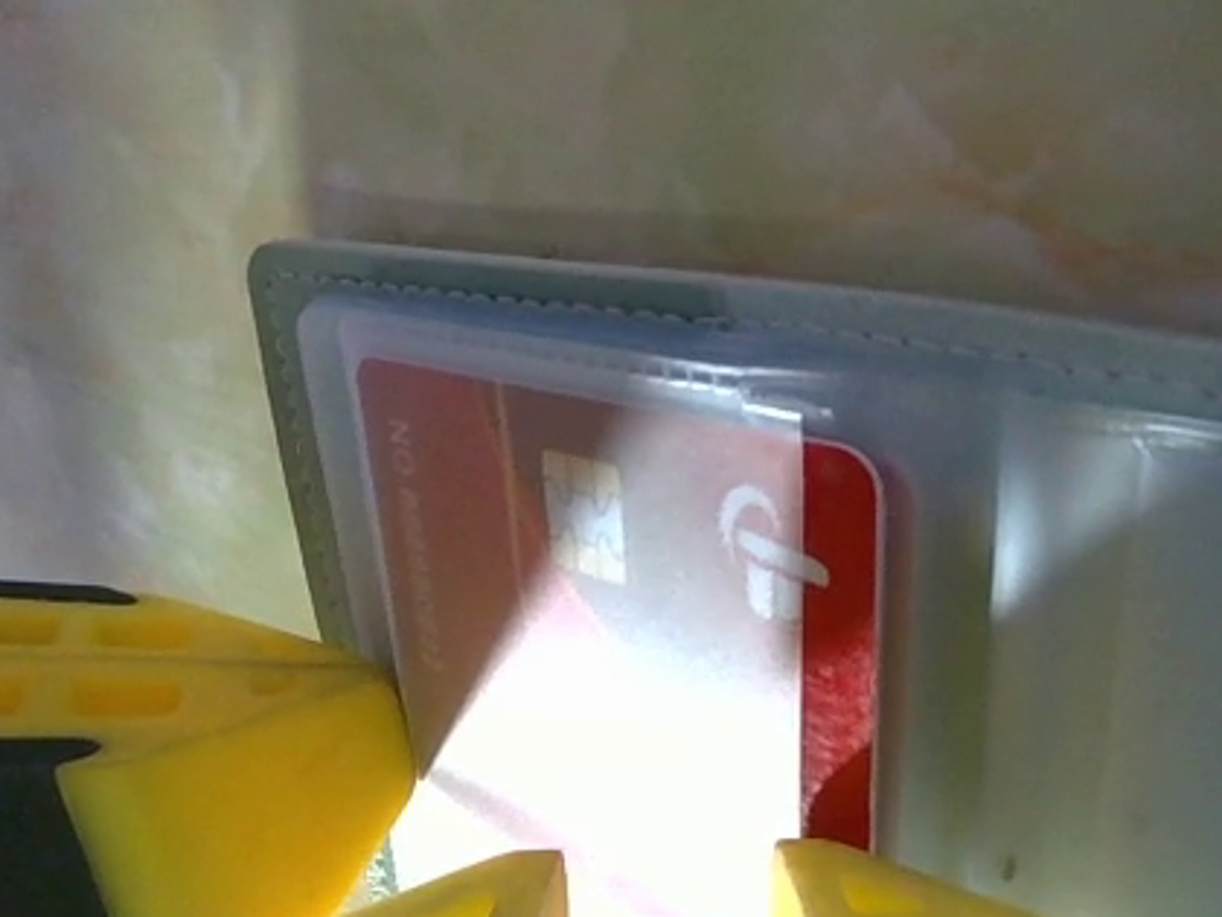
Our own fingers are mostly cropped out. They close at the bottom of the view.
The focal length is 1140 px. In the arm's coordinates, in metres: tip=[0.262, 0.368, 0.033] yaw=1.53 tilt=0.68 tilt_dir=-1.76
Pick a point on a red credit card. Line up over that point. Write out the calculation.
Red credit card: pixel (845, 633)
Going straight down, the gripper lands at: (722, 851)
Gap right in the picture ≈ 0.011 m
Gap up in the picture ≈ 0.024 m
Picture right, in the arm's axes = (cos(yaw), sin(yaw)) = (cos(1.53), sin(1.53)) = (0.041, 0.999)
Picture up, in the arm's axes = (-sin(yaw), cos(yaw)) = (-0.999, 0.041)
Move = gap right × picture right + gap up × picture up = 0.011 × (0.041, 0.999) + 0.024 × (-0.999, 0.041) = (-0.024, 0.012) m
Target = tip + move = (0.262, 0.368) + (-0.024, 0.012) = (0.238, 0.380) m
Distance to move = √((-0.024)² + 0.012²) = 0.027 m
Lined up before the move (within 0.02 m)? 0.027 ≥ 0.02, so no
